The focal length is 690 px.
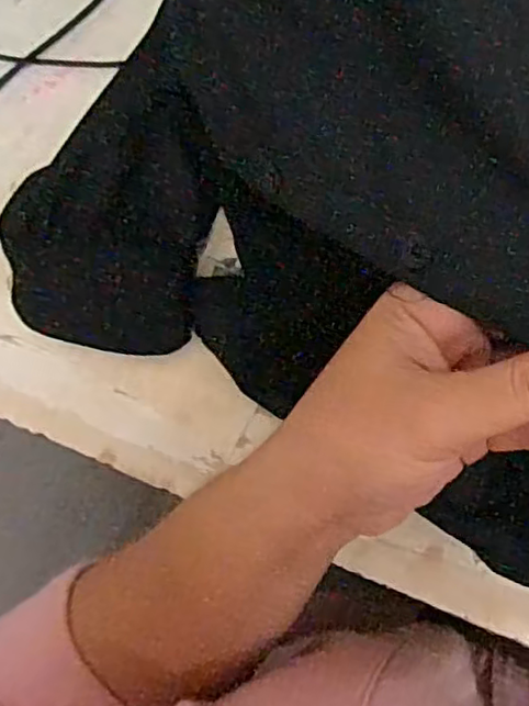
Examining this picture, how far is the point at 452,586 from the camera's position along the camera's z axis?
31.3cm

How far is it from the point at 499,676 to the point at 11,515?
50.7cm

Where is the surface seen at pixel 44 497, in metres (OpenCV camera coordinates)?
(-0.199, 0.135, 0.720)

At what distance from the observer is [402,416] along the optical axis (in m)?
0.197

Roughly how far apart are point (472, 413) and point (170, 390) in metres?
0.207

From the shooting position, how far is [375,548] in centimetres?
32.1

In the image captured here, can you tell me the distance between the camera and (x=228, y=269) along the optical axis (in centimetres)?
37.8

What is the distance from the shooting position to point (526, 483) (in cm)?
30.6

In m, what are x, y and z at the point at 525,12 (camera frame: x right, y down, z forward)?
(0.157, -0.205, 0.386)

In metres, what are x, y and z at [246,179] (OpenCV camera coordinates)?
(-0.007, -0.094, 0.378)

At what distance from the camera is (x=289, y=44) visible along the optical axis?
1.267ft

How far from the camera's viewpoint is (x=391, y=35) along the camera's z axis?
1.290 feet

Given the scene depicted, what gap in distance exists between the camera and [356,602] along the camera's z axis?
1.051ft

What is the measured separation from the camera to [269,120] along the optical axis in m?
0.381

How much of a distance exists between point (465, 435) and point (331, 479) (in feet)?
0.140
